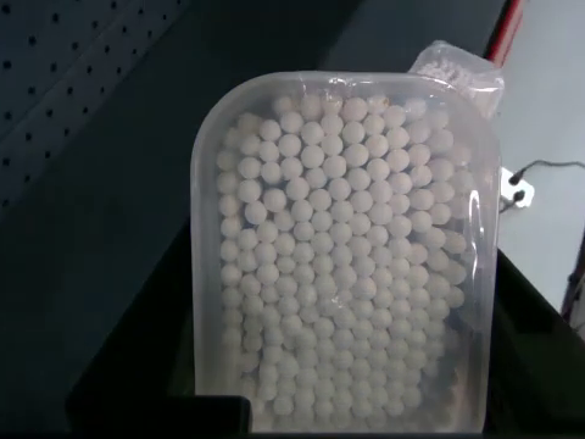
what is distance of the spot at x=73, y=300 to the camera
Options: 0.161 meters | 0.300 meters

0.300 meters

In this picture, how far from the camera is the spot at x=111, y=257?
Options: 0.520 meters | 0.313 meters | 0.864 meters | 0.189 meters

0.313 meters

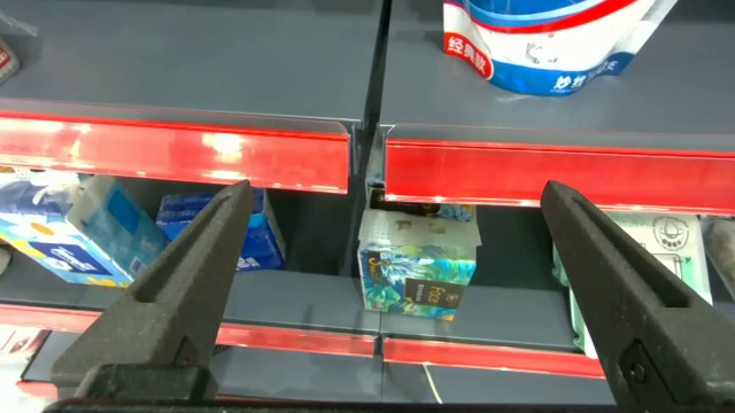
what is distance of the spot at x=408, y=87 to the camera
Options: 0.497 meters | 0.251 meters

0.251 meters

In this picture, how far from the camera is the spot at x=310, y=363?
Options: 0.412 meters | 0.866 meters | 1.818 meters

0.866 meters

